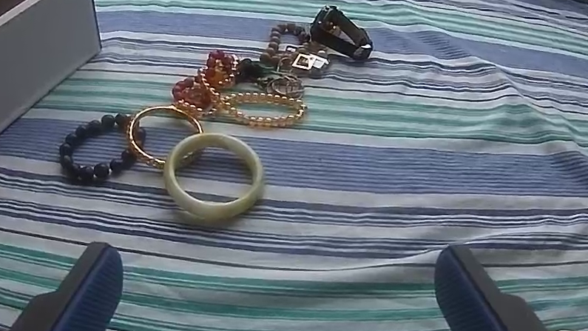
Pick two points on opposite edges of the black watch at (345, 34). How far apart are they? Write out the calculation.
Physical size ≈ 7.1 cm
Endpoints: (314, 19), (372, 48)
Size in pixels = √((372 - 314)² + (48 - 19)²) = 65 px
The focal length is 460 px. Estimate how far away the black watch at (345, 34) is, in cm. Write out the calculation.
Distance from the camera = focal length · physical size / size in pixels = 460 · 7.1 / 65 = 50.2 cm
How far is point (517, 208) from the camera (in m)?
0.348
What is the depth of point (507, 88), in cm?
45.9
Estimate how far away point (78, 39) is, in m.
0.437
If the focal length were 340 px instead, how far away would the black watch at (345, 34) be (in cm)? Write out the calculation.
Distance from the camera = focal length · physical size / size in pixels = 340 · 7.1 / 65 = 37.1 cm
